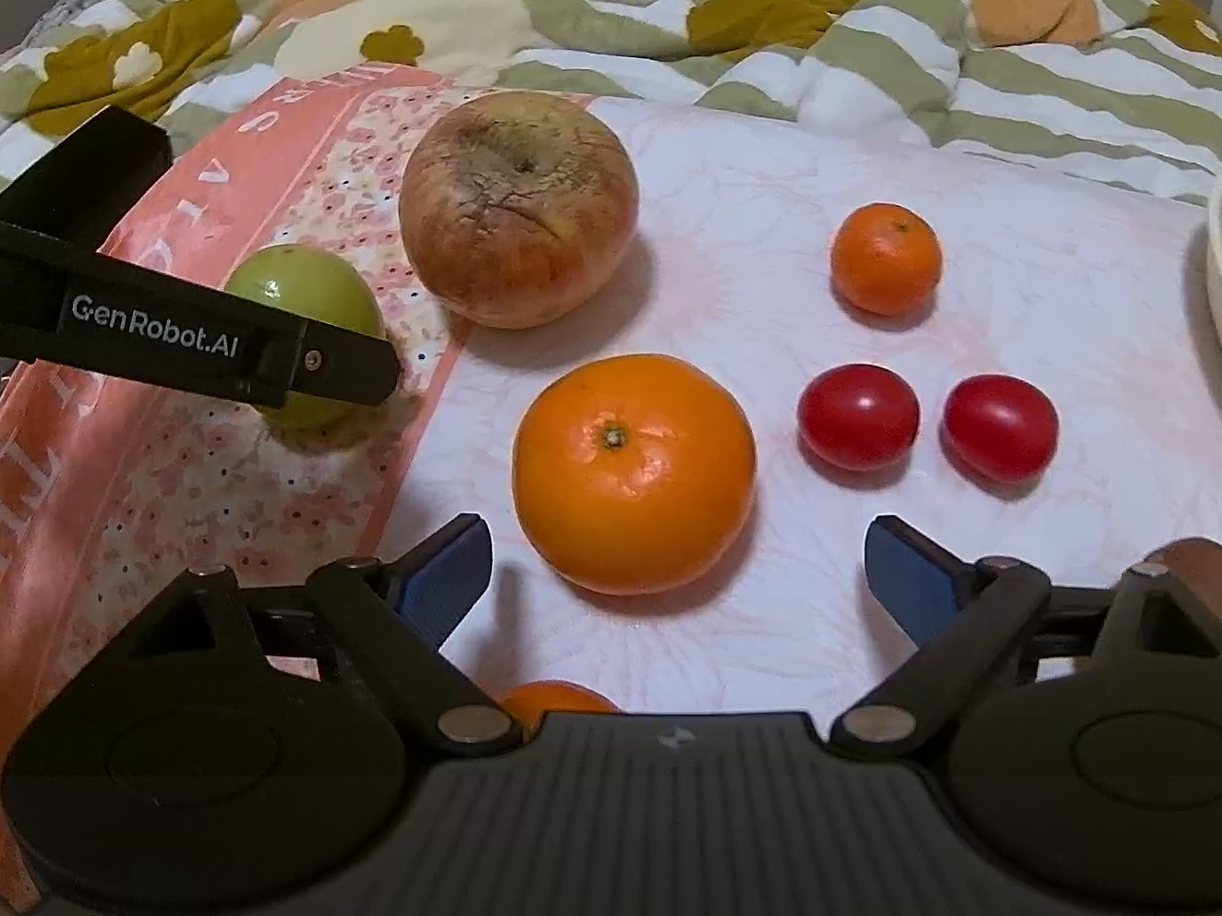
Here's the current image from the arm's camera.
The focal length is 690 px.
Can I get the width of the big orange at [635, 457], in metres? approximately 0.055 m
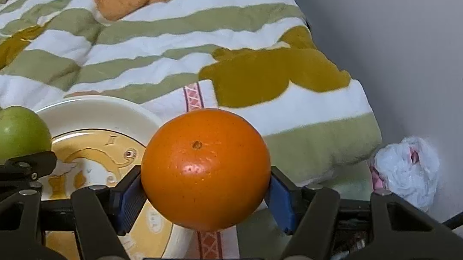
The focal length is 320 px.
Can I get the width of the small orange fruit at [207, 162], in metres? approximately 0.052 m
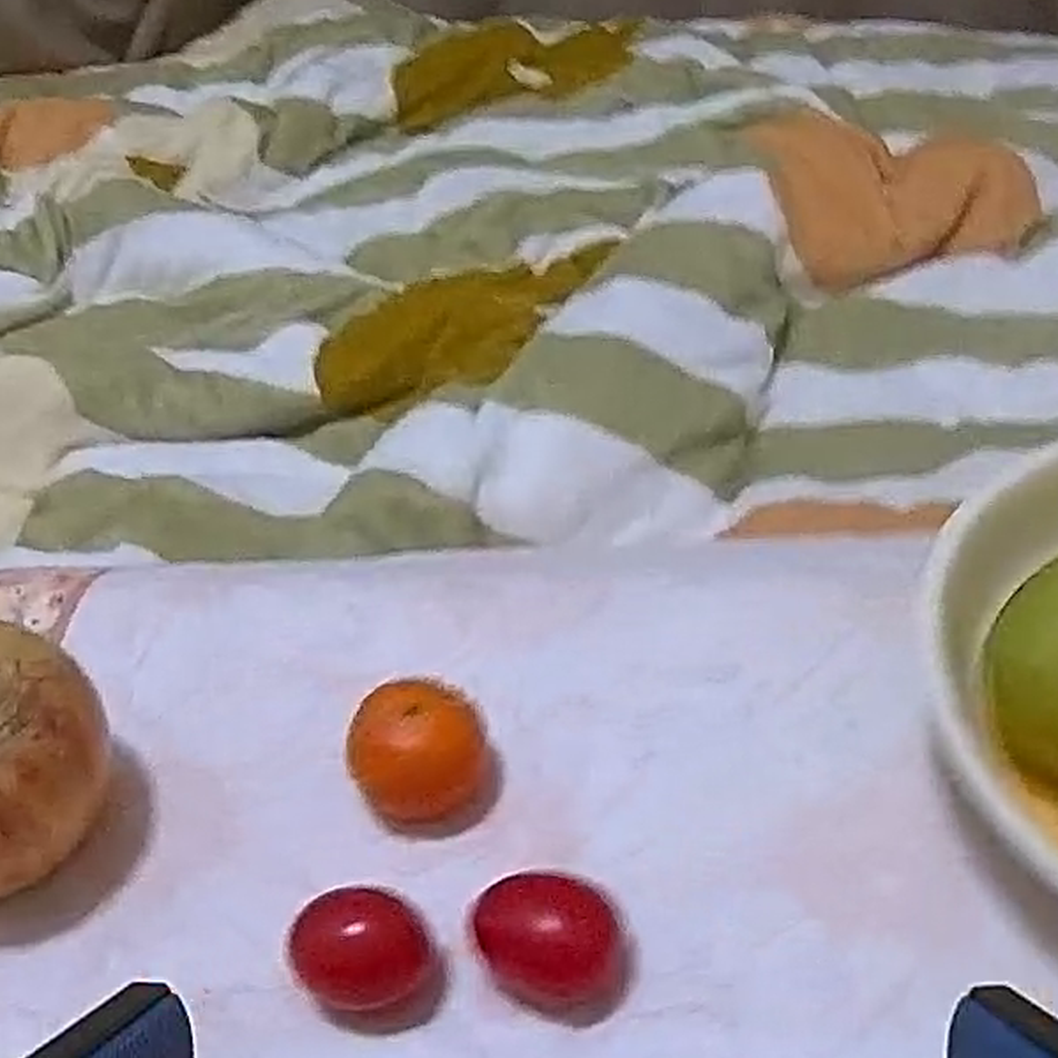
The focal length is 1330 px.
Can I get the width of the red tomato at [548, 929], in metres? approximately 0.033 m
